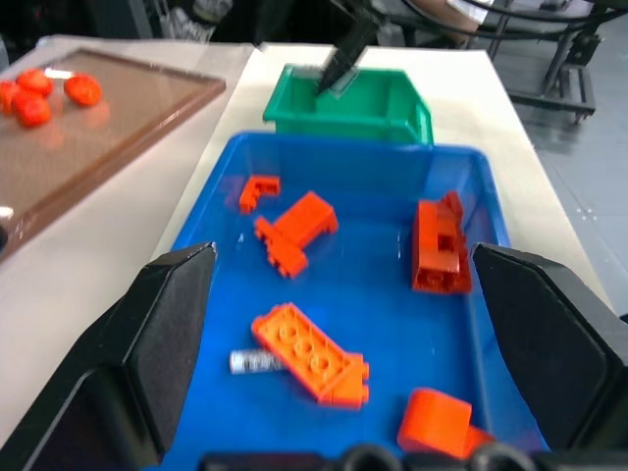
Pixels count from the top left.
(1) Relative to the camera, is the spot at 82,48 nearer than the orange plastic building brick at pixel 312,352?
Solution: No
